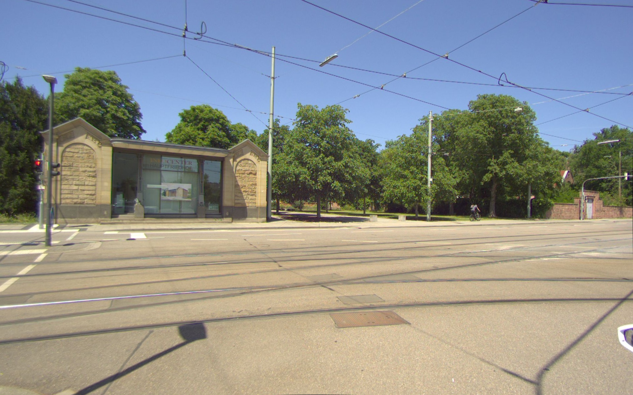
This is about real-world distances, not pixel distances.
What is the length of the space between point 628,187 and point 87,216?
327ft

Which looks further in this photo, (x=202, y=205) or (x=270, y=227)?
(x=202, y=205)

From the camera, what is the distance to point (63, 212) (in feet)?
55.1

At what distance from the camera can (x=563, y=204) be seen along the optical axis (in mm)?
43139

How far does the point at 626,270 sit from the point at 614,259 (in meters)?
1.67

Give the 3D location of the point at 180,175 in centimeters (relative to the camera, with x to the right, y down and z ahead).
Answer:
(-875, -148, 2047)

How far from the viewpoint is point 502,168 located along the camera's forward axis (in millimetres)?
35469

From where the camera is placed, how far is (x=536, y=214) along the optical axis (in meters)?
40.2

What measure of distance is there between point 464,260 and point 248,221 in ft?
49.8

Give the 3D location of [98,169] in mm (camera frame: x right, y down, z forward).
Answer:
(-11934, -1612, 17535)

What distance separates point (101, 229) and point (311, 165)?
13445 millimetres

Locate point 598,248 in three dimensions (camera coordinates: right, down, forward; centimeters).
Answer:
(1012, 169, 1175)

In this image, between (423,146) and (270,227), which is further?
(423,146)

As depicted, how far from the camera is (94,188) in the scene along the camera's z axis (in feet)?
57.5

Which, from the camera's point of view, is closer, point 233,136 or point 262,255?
point 262,255

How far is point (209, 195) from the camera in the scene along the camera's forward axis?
25.2 meters

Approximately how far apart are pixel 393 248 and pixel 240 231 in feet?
24.8

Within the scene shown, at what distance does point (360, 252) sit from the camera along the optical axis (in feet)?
31.4

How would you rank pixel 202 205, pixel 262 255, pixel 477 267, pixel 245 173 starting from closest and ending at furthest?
1. pixel 477 267
2. pixel 262 255
3. pixel 202 205
4. pixel 245 173

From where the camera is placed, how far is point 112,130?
101ft

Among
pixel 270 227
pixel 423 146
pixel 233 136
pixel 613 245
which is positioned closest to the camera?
pixel 613 245

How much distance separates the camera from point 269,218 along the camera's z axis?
23.9m

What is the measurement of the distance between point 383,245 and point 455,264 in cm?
353
